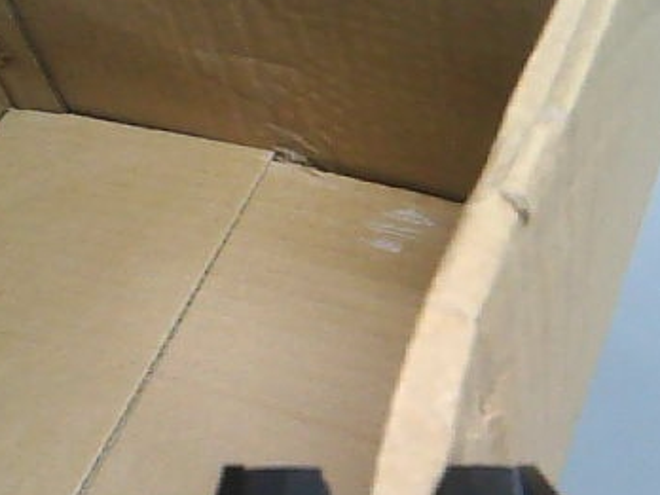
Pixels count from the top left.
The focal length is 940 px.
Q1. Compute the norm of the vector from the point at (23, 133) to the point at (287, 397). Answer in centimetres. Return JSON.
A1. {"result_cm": 19.3}

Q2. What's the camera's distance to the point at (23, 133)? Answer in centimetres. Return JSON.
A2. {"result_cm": 43.5}

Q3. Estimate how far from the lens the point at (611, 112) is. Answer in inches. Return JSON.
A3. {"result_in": 6.4}

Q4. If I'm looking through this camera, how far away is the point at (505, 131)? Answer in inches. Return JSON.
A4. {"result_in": 5.3}

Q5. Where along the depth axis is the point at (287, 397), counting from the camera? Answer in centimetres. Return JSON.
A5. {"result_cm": 32.7}

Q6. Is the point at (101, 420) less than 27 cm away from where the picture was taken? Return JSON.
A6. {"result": false}

